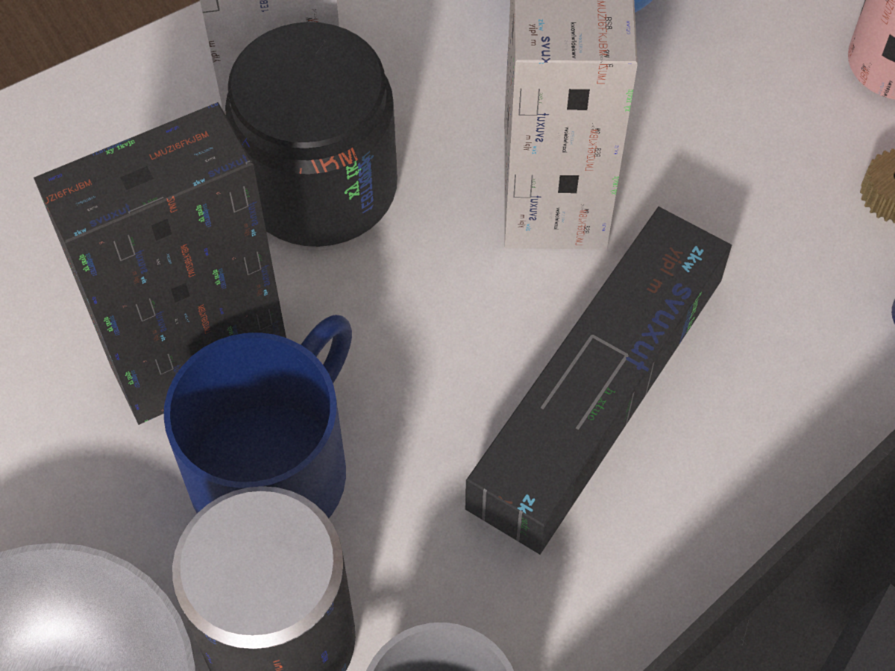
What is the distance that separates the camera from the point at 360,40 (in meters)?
0.832

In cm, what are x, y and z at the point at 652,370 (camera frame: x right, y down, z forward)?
(10.6, 1.8, 81.3)

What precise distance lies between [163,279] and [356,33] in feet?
0.942

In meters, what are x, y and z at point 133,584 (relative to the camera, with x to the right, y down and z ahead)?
(-0.148, 0.118, 0.744)

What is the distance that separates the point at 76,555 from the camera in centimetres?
74.3

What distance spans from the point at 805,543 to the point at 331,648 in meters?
0.229

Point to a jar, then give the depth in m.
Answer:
(315,131), 0.803 m

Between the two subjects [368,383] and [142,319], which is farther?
[368,383]

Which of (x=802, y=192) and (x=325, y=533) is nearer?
(x=325, y=533)

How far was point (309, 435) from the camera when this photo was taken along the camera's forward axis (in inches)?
32.43

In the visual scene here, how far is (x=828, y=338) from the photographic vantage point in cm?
85.6

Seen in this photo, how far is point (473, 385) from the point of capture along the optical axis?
84.2cm

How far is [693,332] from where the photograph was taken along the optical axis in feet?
2.813

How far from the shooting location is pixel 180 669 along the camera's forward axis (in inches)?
28.94

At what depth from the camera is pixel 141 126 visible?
0.925 metres

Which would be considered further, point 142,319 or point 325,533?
point 142,319

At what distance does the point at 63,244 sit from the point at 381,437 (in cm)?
20.9

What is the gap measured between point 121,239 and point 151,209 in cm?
2.1

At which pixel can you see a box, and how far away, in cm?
(566, 119), 77.7 cm
